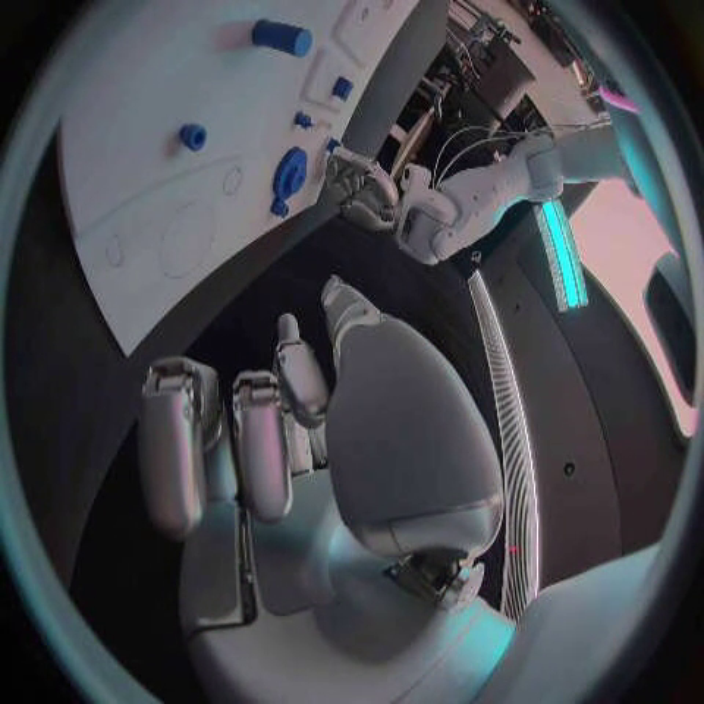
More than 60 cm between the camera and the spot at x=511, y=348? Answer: yes
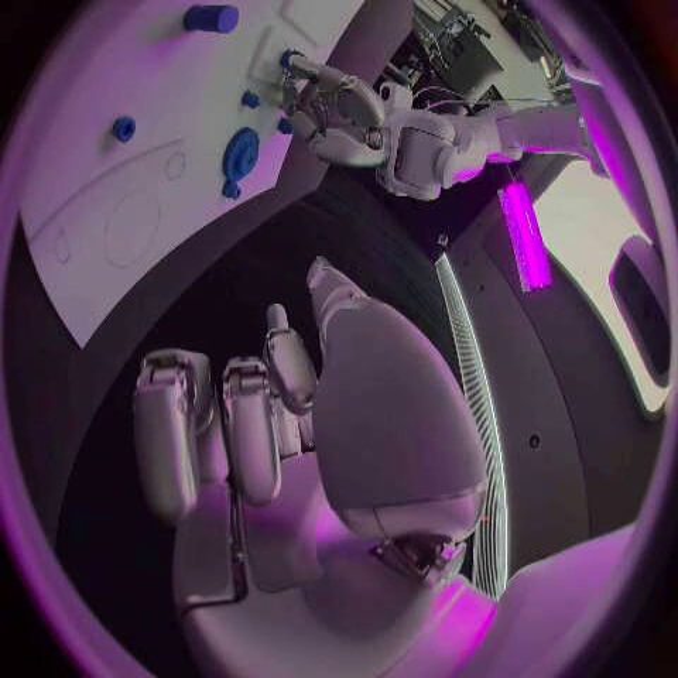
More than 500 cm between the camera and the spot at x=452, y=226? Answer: no
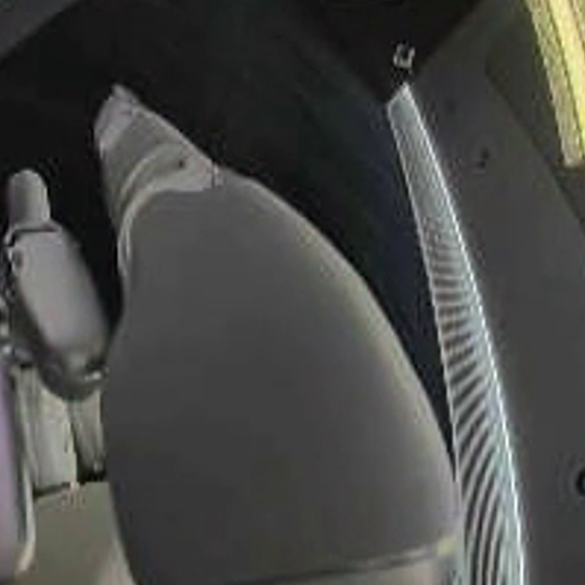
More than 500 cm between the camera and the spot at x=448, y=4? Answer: no
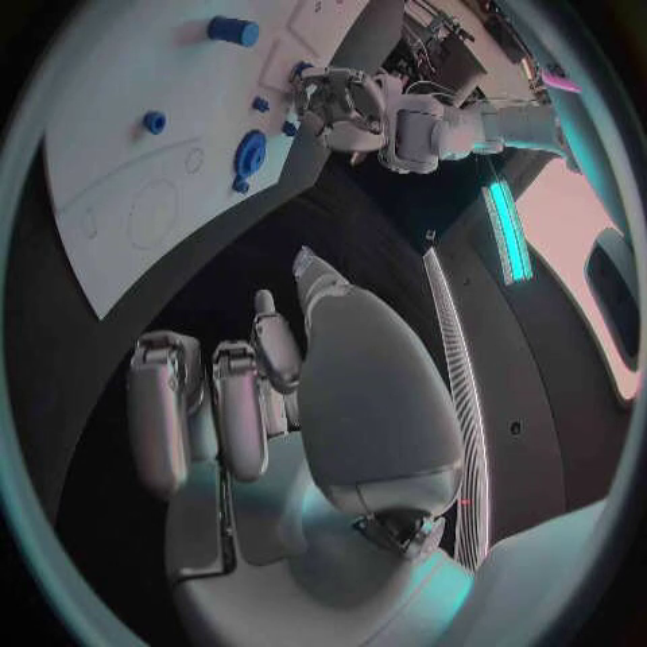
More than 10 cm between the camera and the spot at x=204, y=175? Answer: yes
